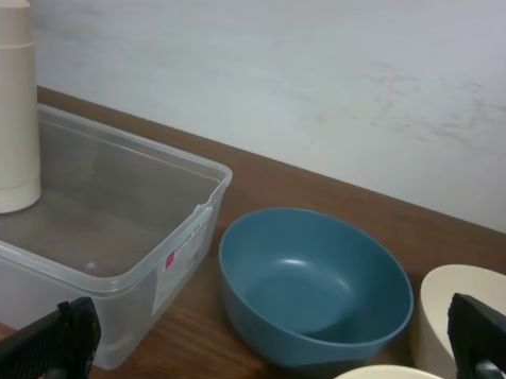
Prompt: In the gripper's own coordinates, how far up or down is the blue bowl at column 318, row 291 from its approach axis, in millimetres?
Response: 173 millimetres down.

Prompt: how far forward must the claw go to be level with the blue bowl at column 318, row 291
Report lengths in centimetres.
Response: 20.9 centimetres.

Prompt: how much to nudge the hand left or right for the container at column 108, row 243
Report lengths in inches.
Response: 6.4 inches to the left.

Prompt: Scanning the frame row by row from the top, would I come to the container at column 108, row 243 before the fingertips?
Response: Yes.

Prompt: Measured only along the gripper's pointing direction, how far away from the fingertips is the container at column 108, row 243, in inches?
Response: 9.0 inches.

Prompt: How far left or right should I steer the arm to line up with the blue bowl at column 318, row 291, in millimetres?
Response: 54 millimetres to the right.

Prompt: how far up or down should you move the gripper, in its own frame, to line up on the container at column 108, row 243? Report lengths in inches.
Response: 5.0 inches down.

